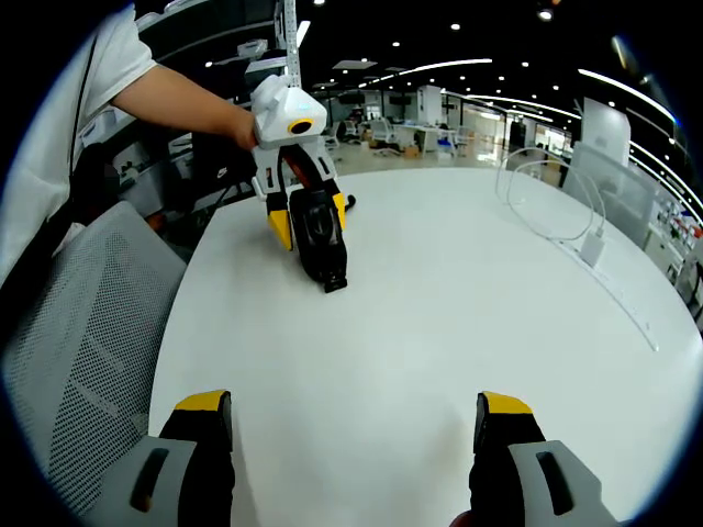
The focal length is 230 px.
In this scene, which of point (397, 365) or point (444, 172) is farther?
point (444, 172)

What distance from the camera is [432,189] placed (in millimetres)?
466

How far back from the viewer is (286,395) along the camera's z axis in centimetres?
14.7

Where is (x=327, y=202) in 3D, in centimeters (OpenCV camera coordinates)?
(-2.7, -7.7, 22.3)

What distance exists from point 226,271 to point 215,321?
0.091 meters

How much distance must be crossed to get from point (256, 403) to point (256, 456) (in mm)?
42

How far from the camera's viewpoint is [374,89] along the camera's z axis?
4334mm

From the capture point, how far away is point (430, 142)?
13.050 feet

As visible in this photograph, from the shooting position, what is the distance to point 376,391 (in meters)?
0.147

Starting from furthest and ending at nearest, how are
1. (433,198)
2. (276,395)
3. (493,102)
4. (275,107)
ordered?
(493,102)
(433,198)
(275,107)
(276,395)

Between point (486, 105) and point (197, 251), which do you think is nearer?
point (197, 251)

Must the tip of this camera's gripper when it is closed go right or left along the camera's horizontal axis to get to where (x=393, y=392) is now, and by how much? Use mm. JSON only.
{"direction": "right", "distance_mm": 22}

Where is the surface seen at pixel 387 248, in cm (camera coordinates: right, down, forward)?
(4.0, -3.9, 28.9)

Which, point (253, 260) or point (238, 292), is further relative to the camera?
point (253, 260)

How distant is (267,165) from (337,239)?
0.129 meters

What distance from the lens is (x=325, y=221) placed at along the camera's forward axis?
0.712ft

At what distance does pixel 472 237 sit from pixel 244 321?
30.5cm

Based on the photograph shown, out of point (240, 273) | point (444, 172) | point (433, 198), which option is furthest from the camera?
point (444, 172)

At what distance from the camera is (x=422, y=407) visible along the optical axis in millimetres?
133

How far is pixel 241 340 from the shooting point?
19.0 cm

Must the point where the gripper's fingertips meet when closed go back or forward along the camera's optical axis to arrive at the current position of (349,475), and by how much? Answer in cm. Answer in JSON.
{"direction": "back", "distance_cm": 2.5}

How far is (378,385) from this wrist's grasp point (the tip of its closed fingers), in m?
0.030

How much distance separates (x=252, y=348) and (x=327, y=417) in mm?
92

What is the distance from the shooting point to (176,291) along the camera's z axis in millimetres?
270

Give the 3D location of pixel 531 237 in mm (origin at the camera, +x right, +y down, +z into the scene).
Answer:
(280, -67, 289)

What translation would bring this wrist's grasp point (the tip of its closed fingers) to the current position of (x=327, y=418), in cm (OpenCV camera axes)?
(-2.2, 3.0, 0.7)

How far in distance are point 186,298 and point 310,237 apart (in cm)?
18.8
